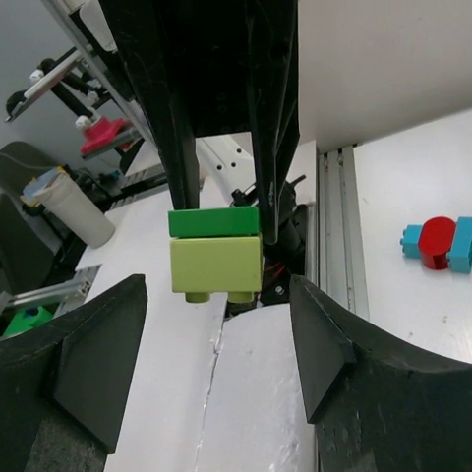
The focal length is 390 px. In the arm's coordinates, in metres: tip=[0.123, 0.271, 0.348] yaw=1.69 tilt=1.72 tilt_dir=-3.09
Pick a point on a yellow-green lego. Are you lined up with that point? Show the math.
Yellow-green lego: at (208, 265)
Spot straight below the gripper: below the picture
Error right in the picture ≈ 0.005 m
Error up in the picture ≈ -0.007 m (measured parallel to the ground, though from here the point appears above the landing spot)
Picture right, in the arm's axes = (cos(yaw), sin(yaw)) = (cos(1.69), sin(1.69)) = (-0.119, 0.993)
Picture up, in the arm's axes = (-sin(yaw), cos(yaw)) = (-0.993, -0.119)
Move = error right × picture right + error up × picture up = 0.005 × (-0.119, 0.993) + (-0.007) × (-0.993, -0.119) = (0.006, 0.006) m
New position = tip + move = (0.123, 0.271) + (0.006, 0.006) = (0.129, 0.277) m
Length of the move = √(0.006² + 0.006²) = 0.008 m
Lined up (within 0.02 m)? 0.008 < 0.02, so yes
